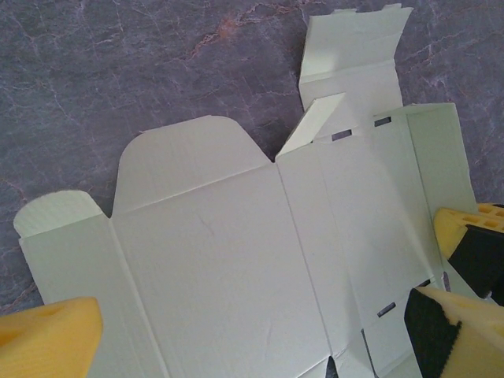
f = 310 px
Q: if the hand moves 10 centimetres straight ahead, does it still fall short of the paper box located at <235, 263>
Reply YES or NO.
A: NO
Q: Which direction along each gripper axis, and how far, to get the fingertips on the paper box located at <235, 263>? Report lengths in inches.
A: You'd move 0.4 inches to the left, 2.1 inches down and 3.3 inches forward.
